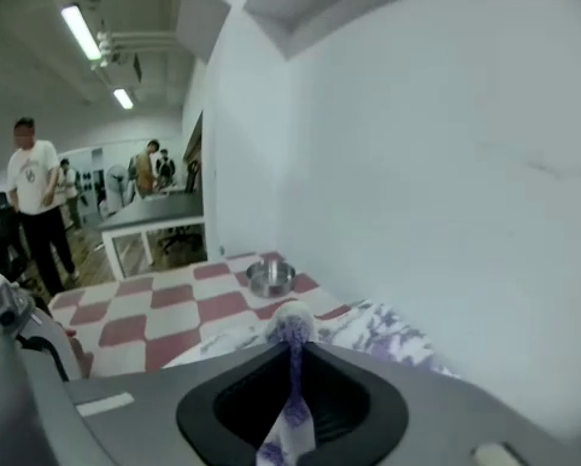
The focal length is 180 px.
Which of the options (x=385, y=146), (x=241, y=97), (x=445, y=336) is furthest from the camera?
(x=241, y=97)

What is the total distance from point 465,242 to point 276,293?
319 millimetres

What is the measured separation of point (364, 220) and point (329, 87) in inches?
12.24

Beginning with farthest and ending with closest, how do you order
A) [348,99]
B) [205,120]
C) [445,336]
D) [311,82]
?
1. [205,120]
2. [311,82]
3. [348,99]
4. [445,336]

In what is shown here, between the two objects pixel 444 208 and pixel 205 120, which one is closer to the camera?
pixel 444 208

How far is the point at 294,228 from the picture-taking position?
0.53 metres

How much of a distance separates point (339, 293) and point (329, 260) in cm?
8.1

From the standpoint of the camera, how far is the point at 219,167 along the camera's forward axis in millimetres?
485

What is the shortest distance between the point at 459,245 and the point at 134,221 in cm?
137.2

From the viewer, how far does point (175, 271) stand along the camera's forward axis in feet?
1.32

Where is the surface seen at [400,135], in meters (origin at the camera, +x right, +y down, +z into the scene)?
(0.173, -0.159, 0.250)

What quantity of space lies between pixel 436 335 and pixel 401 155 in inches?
11.41

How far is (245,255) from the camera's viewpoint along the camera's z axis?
0.51 m

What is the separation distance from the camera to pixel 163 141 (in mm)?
3587

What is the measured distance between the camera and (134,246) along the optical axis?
226.5cm

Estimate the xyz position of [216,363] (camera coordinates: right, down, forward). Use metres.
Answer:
(-0.036, 0.062, 0.071)

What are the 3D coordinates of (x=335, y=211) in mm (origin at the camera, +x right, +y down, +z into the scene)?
(97, -47, 387)

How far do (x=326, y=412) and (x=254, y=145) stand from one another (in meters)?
0.58

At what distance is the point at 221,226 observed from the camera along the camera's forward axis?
21.02 inches

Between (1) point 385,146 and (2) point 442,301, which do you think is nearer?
(2) point 442,301

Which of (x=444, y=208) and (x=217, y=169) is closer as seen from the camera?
(x=444, y=208)

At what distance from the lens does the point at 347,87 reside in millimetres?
316

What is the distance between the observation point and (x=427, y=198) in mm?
229
